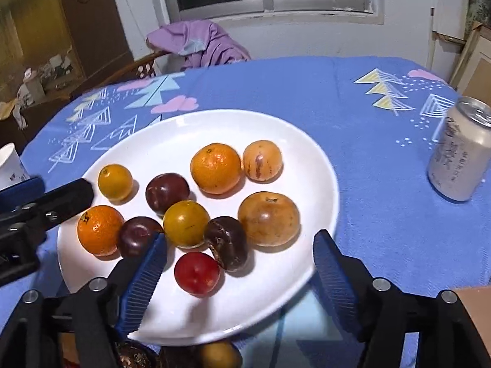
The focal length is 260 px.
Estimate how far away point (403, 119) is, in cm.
29.3
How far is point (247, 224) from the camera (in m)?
0.172
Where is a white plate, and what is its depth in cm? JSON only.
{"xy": [176, 317], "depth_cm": 15.4}
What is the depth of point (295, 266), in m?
0.161
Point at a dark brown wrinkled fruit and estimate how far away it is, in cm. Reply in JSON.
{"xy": [224, 236], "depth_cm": 15.9}
